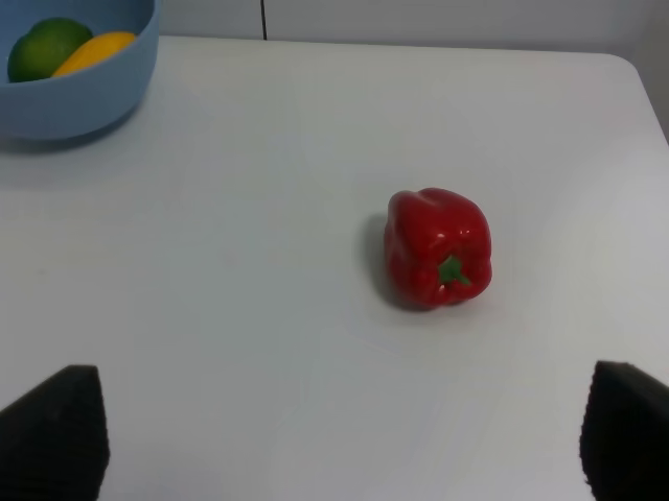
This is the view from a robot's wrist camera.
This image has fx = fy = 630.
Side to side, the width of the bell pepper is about 7.6 cm.
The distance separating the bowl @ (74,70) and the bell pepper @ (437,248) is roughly 33.4 cm.
